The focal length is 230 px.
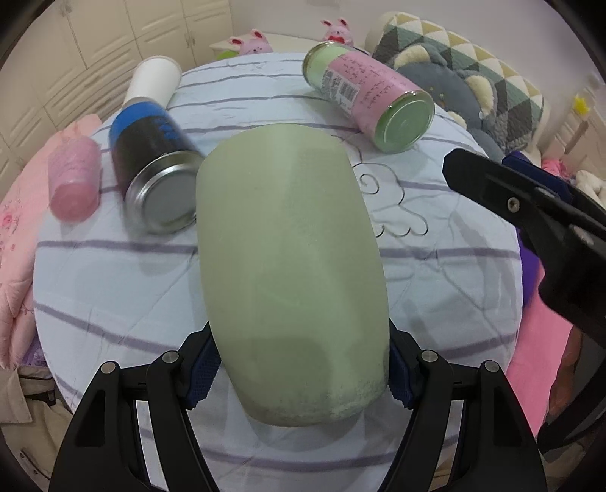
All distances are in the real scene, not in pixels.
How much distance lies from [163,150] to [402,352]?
150mm

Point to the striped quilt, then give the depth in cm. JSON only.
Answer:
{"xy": [435, 284], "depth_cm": 12.9}

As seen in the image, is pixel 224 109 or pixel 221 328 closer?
pixel 221 328

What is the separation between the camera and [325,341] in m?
0.062

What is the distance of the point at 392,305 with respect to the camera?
0.409ft

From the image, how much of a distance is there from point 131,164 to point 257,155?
0.088 meters

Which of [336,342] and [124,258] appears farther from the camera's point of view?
[124,258]

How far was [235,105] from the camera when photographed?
0.701 ft

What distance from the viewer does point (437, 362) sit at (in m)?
0.065

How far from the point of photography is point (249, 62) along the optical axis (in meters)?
0.275

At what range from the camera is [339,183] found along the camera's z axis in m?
0.081

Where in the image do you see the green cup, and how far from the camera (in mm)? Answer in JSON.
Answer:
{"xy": [291, 273], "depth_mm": 65}

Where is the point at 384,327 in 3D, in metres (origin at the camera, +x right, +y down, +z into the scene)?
(0.030, 0.028, 0.075)

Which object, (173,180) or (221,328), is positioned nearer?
(221,328)

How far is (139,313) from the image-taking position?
0.399 ft

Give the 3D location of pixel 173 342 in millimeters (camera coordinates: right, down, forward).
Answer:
(-73, 55, 115)

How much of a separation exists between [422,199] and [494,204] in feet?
0.338

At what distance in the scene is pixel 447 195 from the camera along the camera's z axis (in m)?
0.160

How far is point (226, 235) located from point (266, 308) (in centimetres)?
2.7
